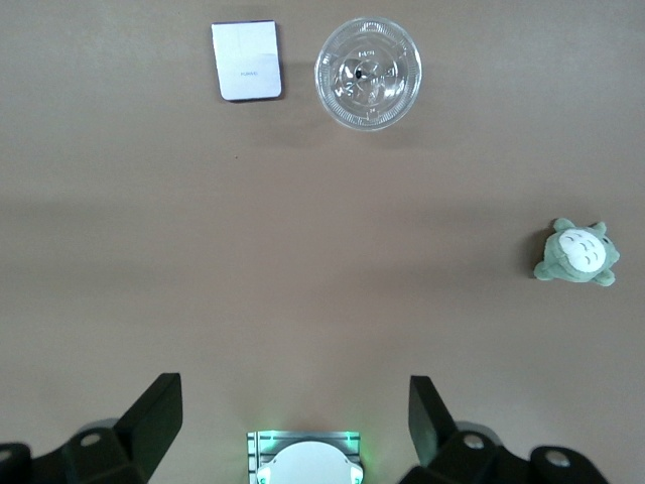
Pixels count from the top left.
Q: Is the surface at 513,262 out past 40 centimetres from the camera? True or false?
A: true
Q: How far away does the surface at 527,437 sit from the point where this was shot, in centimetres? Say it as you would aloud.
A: seventy centimetres
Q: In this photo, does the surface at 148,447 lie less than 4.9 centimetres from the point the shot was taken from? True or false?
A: false
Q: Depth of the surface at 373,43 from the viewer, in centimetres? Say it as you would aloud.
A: thirty-five centimetres
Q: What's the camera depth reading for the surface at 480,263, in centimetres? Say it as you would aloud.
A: fifty-eight centimetres
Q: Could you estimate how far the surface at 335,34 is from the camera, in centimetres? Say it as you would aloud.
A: thirty-five centimetres
